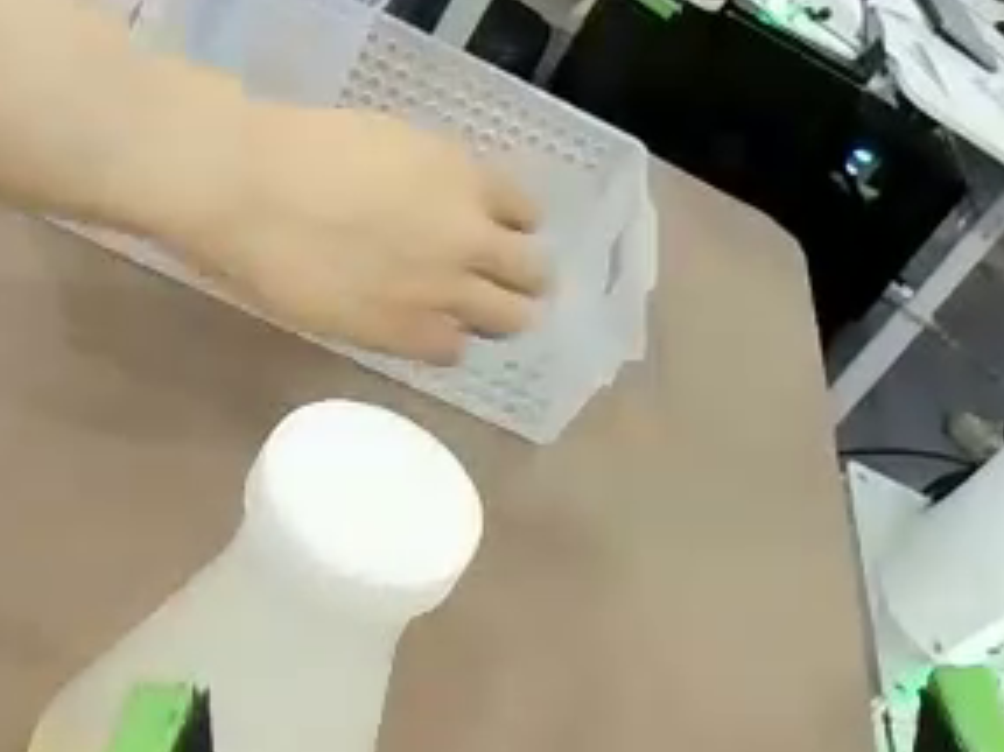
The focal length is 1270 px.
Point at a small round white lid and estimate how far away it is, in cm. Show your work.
Position in the image: (355, 487)
Edges: (275, 435), (467, 563)
Span in pixels = √((467 − 275)² + (563 − 435)²) = 231 px
True span ≈ 5.0 cm
Depth = focal length × true span ÷ span in pixels = 1270 × 5.0 ÷ 231 = 27.5 cm
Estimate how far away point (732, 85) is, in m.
1.91
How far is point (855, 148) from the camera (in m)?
2.65
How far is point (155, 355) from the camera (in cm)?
50.9
